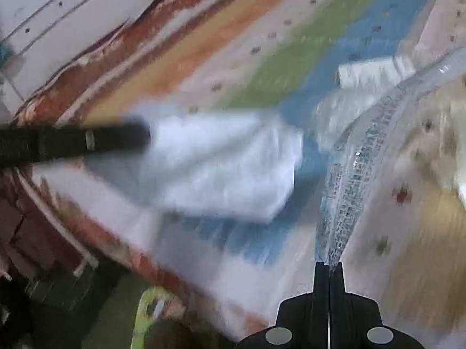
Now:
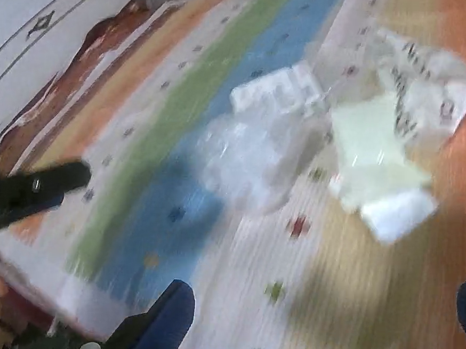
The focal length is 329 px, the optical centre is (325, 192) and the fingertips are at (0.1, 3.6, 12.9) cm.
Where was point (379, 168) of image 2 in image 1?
out of view
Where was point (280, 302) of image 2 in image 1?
[385, 255]
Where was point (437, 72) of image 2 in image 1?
out of view
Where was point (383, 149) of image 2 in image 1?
out of view
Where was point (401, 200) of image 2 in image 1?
out of view
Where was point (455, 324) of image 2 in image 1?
out of view
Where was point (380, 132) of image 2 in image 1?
out of view
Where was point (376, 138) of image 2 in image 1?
out of view
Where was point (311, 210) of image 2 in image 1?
[413, 184]
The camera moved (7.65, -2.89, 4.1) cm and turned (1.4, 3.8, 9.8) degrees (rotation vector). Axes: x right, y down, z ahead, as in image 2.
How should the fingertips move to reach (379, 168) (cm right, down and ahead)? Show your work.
Same point in image 1: out of view, so can't triangulate
Estimated depth ≈ 23.8 cm
Right of the camera = (x - centre x) * depth / focal length = (379 - 325) * 23.8 / 329 = 3.9 cm
Down from the camera = (y - centre y) * depth / focal length = (168 - 192) * 23.8 / 329 = -1.7 cm
Offset = (right, down, depth) - fingertips = (3.9, -1.7, 23.8) - (0.1, 3.6, 12.9) = (3.8, -5.3, 10.9) cm
Would closing now pinch that exact spot? no
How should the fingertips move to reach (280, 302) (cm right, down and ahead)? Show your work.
Same point in image 1: (385, 255)
Lens distortion: small
With the camera's turn undone = (385, 255) rotated by (-1.4, -3.8, -9.8) degrees = (373, 253)
Parallax in x = 373 - 280 = 93 px
Pixels from centre = 373 - 325 = 48 px
Depth = (focal length * move right - pixels from centre * move ahead) / parallax = (329 * 7.65 - 48 * 4.1) / 93 = (2516.85 - 196.8) / 93 = 2320.05 / 93 = 24.9 cm
Right of the camera ≈ -3.5 cm
Down from the camera ≈ 8.7 cm
Offset = (right, down, depth) - fingertips = (-3.5, 8.7, 24.9) - (0.1, 3.6, 12.9) = (-3.6, 5.1, 12.0) cm
Would closing now pinch that exact spot? no
